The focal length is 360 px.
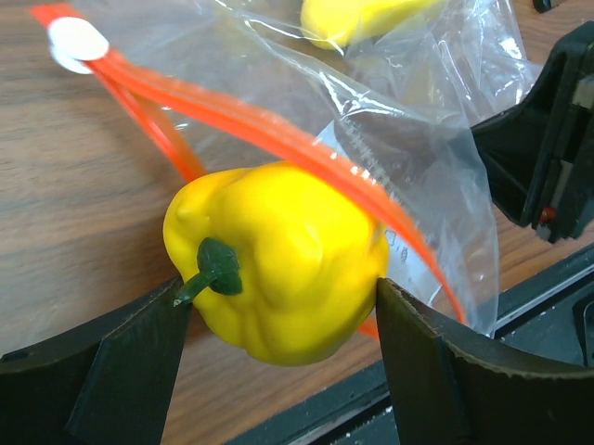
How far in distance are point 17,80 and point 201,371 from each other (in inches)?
6.32

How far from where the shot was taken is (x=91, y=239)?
0.17 metres

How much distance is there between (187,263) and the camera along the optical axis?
13.1cm

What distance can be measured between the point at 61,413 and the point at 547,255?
0.38m

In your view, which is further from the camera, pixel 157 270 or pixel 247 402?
pixel 247 402

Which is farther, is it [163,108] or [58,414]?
[163,108]

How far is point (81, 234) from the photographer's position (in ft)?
0.54

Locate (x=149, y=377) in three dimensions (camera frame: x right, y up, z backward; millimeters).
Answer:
(-44, -44, -103)

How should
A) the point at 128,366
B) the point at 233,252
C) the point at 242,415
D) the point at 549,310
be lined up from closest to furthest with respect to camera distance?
the point at 128,366 < the point at 233,252 < the point at 242,415 < the point at 549,310

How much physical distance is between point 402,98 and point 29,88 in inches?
7.90

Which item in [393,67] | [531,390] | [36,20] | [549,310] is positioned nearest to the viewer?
[531,390]

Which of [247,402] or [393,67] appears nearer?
[247,402]

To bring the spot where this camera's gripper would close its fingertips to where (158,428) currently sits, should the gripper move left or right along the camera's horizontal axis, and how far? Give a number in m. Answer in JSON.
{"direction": "left", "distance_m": 0.037}

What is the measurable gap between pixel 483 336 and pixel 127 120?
0.17 meters

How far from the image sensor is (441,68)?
248 mm

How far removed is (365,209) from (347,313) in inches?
1.48

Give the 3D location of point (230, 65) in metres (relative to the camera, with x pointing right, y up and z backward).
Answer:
(-0.037, 0.083, -0.186)

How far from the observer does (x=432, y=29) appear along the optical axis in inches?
9.61

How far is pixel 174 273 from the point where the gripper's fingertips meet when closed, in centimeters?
6.8

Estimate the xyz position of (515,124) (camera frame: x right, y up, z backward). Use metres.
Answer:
(0.108, 0.051, -0.181)

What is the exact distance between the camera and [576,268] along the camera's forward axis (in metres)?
0.35

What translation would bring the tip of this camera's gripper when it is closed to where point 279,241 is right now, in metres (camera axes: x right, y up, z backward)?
(0.001, 0.020, 0.038)

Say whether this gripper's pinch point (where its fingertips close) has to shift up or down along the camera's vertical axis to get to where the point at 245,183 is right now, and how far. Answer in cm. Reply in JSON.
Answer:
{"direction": "up", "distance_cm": 3.8}

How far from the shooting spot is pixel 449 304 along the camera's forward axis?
273 millimetres

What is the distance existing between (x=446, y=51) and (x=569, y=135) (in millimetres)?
132

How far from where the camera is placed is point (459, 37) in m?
0.26

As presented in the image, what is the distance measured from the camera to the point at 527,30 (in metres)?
0.29
